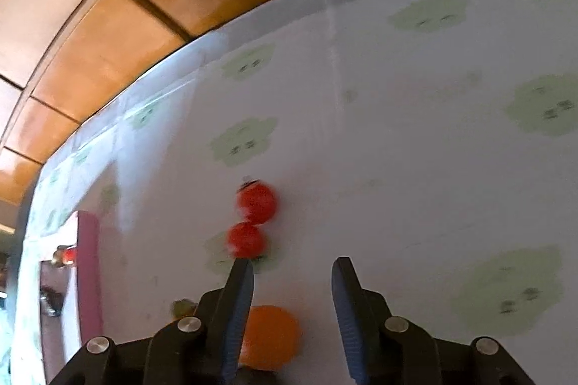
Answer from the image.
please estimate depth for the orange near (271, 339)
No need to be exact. 15 cm
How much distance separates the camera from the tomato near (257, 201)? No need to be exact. 21 cm
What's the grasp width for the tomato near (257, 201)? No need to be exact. 3 cm
